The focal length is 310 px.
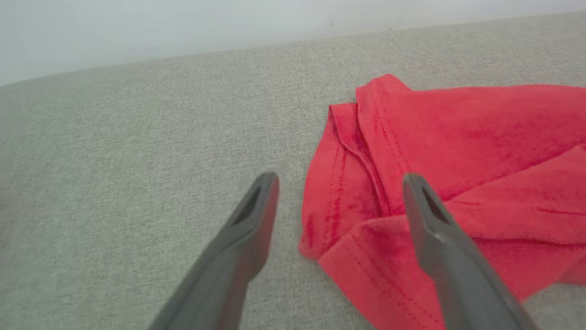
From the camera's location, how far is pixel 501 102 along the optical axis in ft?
0.568

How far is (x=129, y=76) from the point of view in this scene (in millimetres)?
269

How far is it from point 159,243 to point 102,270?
0.028 metres

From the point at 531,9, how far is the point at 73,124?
62.4cm

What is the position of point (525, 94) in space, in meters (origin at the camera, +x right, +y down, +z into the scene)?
(0.147, -0.045, 0.179)

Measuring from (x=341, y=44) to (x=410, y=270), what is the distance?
8.80 inches

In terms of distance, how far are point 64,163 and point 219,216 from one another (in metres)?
0.115

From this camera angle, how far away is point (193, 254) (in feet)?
0.516

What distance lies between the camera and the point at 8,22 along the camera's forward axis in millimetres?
398

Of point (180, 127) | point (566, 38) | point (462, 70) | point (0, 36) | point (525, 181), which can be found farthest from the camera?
point (0, 36)

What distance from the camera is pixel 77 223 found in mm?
178

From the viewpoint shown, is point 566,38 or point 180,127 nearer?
point 180,127

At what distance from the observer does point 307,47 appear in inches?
11.17

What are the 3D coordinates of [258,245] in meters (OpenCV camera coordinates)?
(-0.009, 0.022, 0.086)

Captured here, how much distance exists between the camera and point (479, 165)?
0.149 meters

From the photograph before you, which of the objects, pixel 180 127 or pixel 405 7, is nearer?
pixel 180 127

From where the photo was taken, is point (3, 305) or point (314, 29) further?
point (314, 29)

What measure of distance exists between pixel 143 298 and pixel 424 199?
133 millimetres

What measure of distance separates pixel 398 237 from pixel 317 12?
39.0 cm

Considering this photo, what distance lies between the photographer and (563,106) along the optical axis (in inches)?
6.36

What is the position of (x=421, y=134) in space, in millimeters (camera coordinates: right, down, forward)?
(70, -17, 163)

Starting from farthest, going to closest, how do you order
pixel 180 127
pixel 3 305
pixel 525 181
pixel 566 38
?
pixel 566 38, pixel 180 127, pixel 3 305, pixel 525 181

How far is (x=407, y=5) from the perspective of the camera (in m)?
0.435
